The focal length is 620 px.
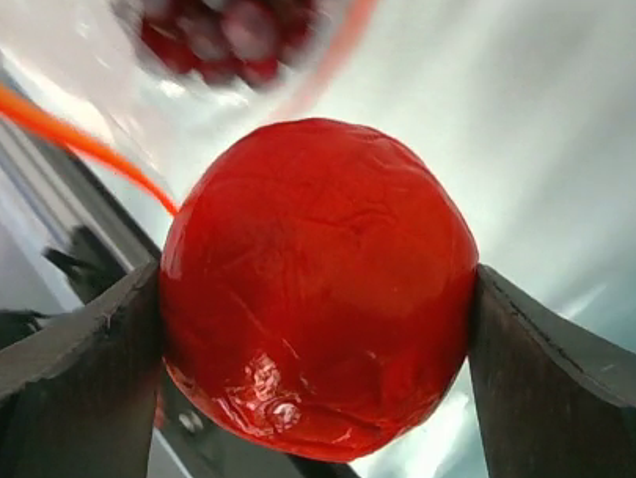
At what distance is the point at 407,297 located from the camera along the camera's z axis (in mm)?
120

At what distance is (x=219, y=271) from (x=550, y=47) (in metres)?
0.167

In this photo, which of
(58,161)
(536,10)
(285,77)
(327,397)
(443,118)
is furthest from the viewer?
(58,161)

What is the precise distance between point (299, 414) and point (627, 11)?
177mm

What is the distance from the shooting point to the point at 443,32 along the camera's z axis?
9.83 inches

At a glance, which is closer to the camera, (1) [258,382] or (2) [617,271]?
(1) [258,382]

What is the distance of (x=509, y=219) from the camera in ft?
0.855

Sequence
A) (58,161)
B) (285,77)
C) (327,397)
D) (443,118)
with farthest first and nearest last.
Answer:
1. (58,161)
2. (285,77)
3. (443,118)
4. (327,397)

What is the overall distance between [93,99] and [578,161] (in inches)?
13.86

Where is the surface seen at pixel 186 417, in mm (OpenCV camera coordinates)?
(-104, 138, 489)

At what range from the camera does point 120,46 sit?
1.333ft

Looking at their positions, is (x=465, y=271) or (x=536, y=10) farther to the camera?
(x=536, y=10)

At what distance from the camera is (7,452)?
7.3cm

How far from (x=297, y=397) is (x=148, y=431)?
33 mm

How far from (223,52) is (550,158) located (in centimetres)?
14.9

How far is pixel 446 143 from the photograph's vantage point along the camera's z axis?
0.877 ft

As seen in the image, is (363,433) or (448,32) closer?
(363,433)

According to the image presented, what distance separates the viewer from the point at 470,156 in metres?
0.262

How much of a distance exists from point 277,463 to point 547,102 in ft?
0.990

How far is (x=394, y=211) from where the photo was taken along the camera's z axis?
0.402 ft

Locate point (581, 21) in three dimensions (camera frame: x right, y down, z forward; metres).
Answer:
(0.094, -0.078, 0.214)

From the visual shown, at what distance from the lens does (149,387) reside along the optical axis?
12.8 cm

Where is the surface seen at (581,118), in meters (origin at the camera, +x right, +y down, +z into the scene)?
(0.098, -0.045, 0.226)
